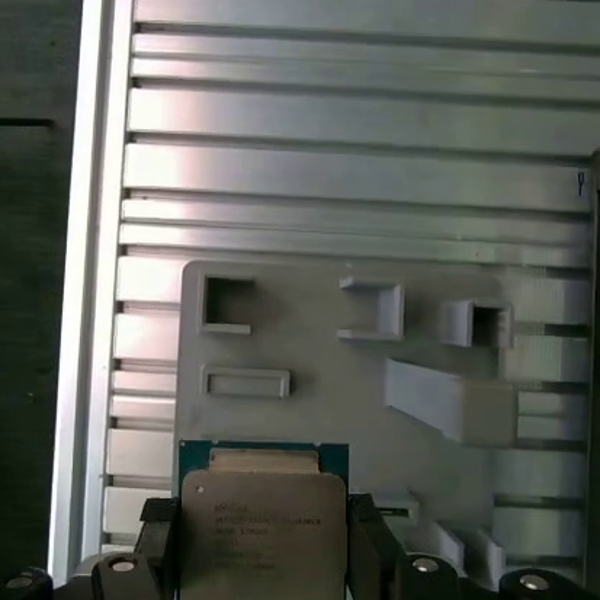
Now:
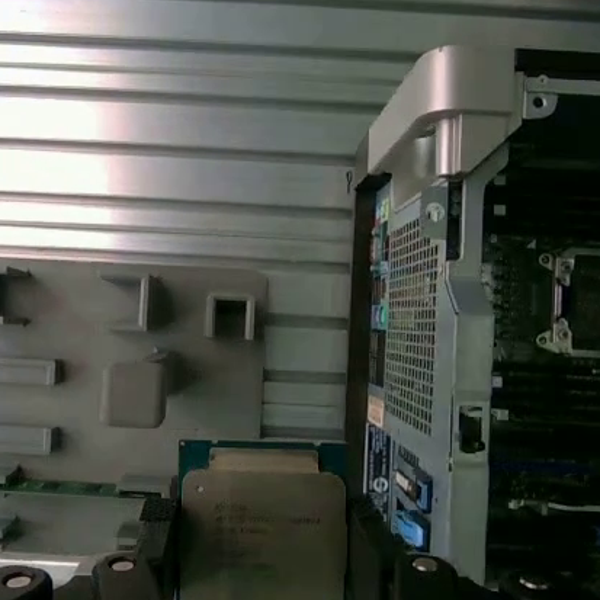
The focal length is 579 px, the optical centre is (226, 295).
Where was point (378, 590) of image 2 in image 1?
on the gripper
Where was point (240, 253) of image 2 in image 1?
[470, 258]
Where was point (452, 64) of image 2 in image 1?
out of view
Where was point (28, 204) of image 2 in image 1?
[246, 205]
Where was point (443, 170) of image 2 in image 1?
out of view
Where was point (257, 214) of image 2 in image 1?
[487, 217]
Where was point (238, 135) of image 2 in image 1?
[466, 135]
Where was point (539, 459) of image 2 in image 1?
out of view
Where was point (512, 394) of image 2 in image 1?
out of view
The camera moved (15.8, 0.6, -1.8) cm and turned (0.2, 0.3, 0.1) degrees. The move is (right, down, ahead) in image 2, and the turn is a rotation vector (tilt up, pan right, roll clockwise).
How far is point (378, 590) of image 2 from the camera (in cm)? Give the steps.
Match in image 1: it moves with the camera, so can't triangulate
Depth by eye ≈ 11.6 cm
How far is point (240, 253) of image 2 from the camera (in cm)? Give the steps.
Match in image 1: (470, 258)
Lens distortion: small
Corrected for the turn = (470, 258) rotated by (-0.2, -0.3, -0.1) degrees = (466, 260)
Parallax in x = 466 - 240 = 226 px
Pixels from centre = 466 - 226 = 240 px
Depth = (focal length · move right - pixels from centre · move ahead) / parallax = (579 · 15.8 - 240 · (-1.8)) / 226 = (9148.2 - (-432)) / 226 = 9580.2 / 226 = 42.4 cm
